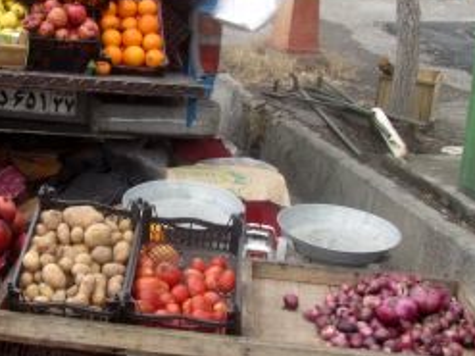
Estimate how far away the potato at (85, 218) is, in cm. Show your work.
Edges: (62, 216), (103, 216)
Real size: about 16.5 cm
Apparent size = 103 - 62 = 41 px
Focal length: about 950 px
Depth = focal length * real size / apparent size = 950 * 16.5 / 41 = 382.3 cm
